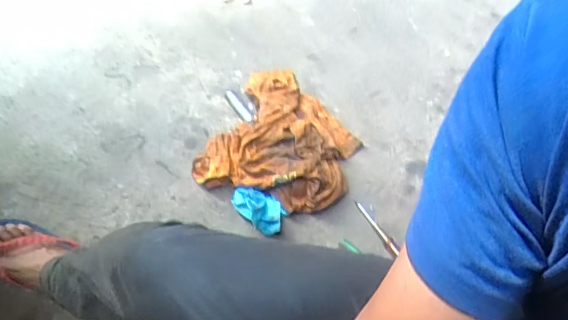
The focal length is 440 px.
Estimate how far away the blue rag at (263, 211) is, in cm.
87.1
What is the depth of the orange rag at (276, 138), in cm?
95.6
